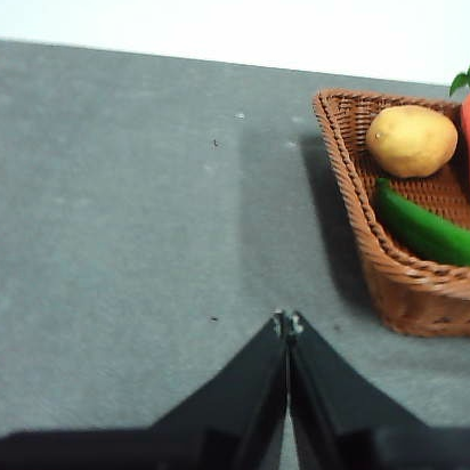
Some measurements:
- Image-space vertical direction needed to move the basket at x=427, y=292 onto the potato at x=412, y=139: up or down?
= up
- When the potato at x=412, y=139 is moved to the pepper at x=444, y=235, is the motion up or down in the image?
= down
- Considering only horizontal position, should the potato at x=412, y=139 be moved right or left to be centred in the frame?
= left
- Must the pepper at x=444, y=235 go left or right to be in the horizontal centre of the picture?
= left
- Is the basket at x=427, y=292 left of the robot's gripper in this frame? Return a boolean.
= False
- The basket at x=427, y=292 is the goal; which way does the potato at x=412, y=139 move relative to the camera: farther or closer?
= closer
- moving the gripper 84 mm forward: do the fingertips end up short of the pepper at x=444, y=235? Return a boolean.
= True
